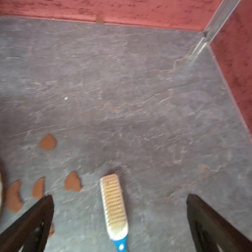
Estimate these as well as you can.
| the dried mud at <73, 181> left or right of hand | left |
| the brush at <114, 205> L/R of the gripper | left |
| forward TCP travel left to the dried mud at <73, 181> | 131 mm |
